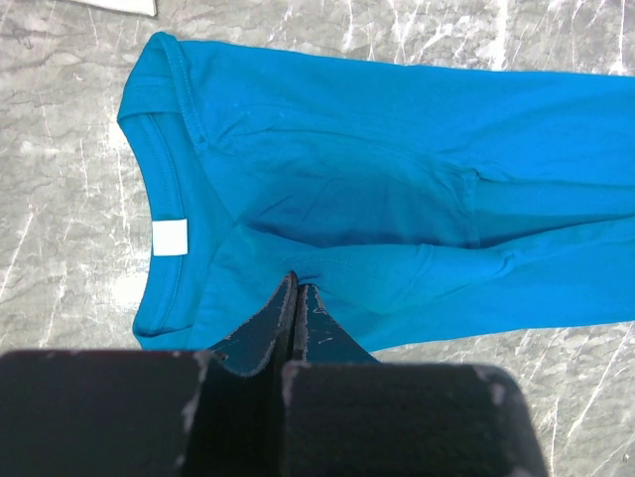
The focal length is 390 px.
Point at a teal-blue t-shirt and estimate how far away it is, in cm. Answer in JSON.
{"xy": [448, 203], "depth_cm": 31.1}
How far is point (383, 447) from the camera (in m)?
0.029
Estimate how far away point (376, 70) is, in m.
0.283
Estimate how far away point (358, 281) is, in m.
0.280
